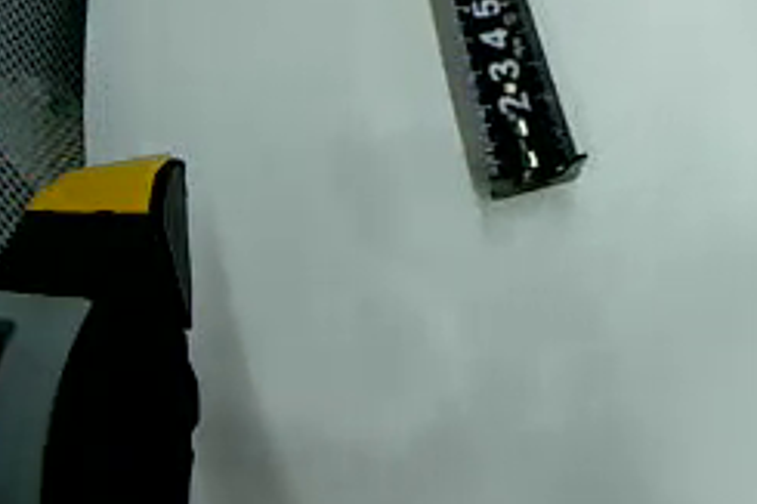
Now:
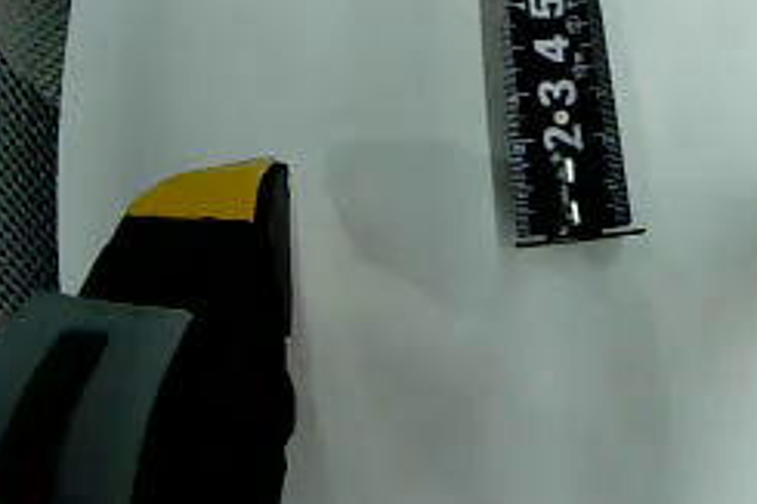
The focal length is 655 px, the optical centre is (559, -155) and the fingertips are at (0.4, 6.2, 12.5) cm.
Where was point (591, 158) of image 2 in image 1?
[538, 115]
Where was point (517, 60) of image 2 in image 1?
[469, 49]
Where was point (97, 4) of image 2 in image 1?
[100, 70]
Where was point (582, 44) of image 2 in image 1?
[517, 32]
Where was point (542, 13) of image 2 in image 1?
[483, 13]
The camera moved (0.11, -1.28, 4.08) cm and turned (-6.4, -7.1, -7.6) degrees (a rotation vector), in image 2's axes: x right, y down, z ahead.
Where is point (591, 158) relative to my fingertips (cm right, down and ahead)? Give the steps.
In image 1: (538, 115)
Lens distortion: significant, but it mostly cancels in the depth
Corrected for the turn = (538, 115) rotated by (6.4, 7.1, 7.6) degrees = (589, 33)
Disparity in y = 33 - 158 = -125 px
Pixels from centre = 33 - (-155) = 188 px
Depth = (focal length * move down - pixels from centre * move ahead) / disparity = (655 * (-1.28) - 188 * 4.08) / (-125) = (-838.4 - 767.04) / (-125) = -1605.44 / (-125) = 12.8 cm
Right of the camera: about 0.7 cm
Down from the camera: about 6.7 cm
Offset = (right, down, depth) - fingertips = (0.7, 6.7, 12.8) - (0.4, 6.2, 12.5) = (0.3, 0.5, 0.3) cm
Would the fingertips close on that exact spot? yes
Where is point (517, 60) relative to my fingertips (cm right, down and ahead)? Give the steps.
In image 1: (469, 49)
Lens distortion: small
Corrected for the turn = (469, 49) rotated by (6.4, 7.1, 7.6) degrees = (531, -38)
Disparity in y = -38 - 60 = -98 px
Pixels from centre = -38 - (-155) = 117 px
Depth = (focal length * move down - pixels from centre * move ahead) / disparity = (655 * (-1.28) - 117 * 4.08) / (-98) = (-838.4 - 477.36) / (-98) = -1315.76 / (-98) = 13.4 cm
Right of the camera: about -0.9 cm
Down from the camera: about 4.6 cm
Offset = (right, down, depth) - fingertips = (-0.9, 4.6, 13.4) - (0.4, 6.2, 12.5) = (-1.3, -1.6, 0.9) cm
Would the fingertips close on that exact spot? maybe
